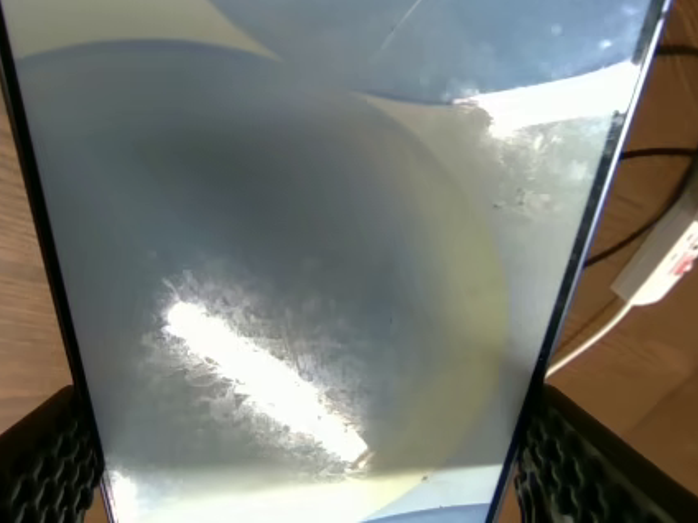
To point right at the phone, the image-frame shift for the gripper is up.
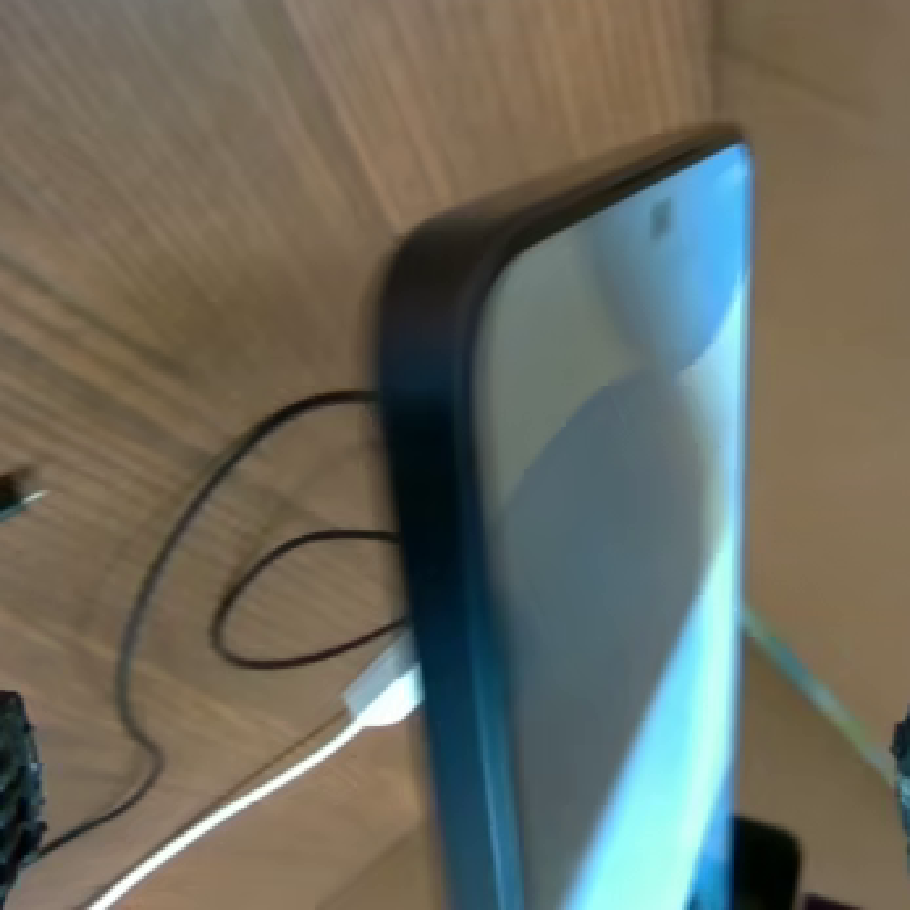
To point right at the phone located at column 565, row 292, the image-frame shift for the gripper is up.
